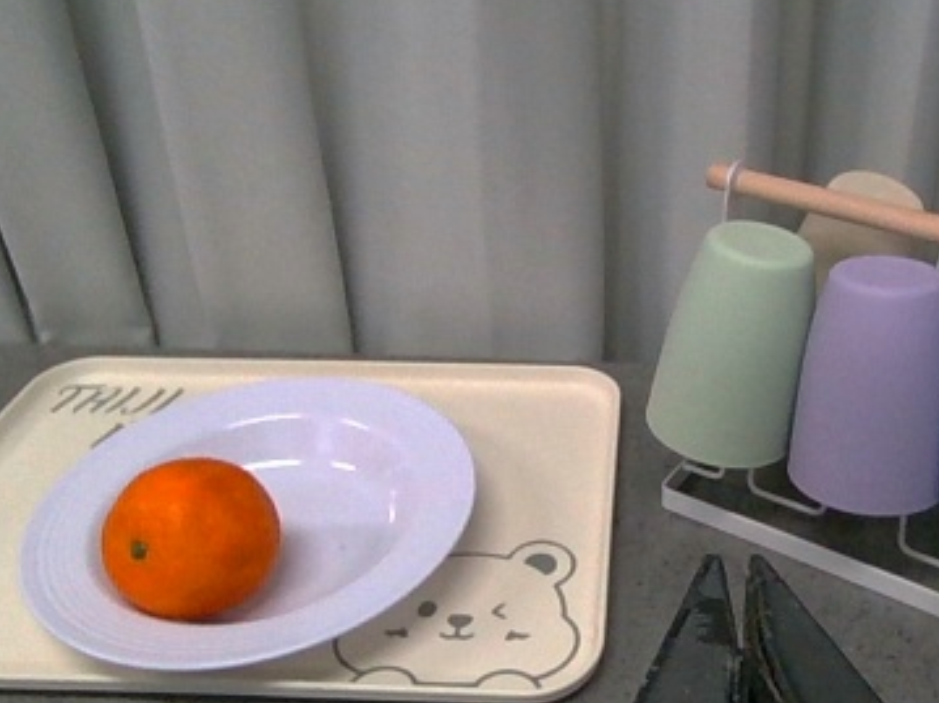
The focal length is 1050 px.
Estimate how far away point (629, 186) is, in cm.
68.1
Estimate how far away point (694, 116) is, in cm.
64.2
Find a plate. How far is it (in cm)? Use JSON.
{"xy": [367, 471], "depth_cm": 59.9}
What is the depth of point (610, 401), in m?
0.67
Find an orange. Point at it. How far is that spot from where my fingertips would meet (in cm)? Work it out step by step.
Where the fingertips would meet: pixel (703, 580), depth ≈ 10.0 cm
Orange: pixel (192, 531), depth ≈ 46.0 cm
Ahead = object depth - fingertip depth = 46.0 - 10.0 = 36.0 cm
Right of the fingertips ≈ -19.8 cm
Down from the fingertips ≈ 5.9 cm
Straight-line distance = sqrt(ahead^2 + right^2 + down^2) = sqrt(36.0^2 + (-19.8)^2 + 5.9^2) = 41.5 cm
